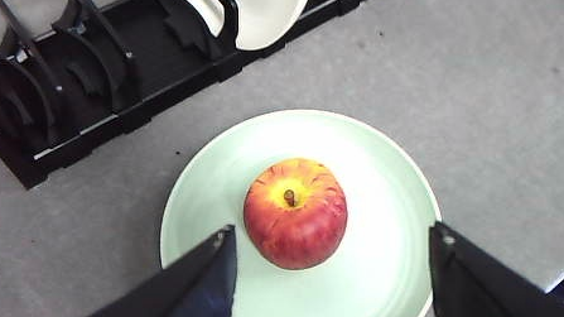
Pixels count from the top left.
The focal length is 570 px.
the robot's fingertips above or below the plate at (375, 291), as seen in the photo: above
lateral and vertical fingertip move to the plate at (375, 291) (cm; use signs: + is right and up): [+3, -18]
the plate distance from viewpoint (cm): 41
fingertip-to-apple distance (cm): 23
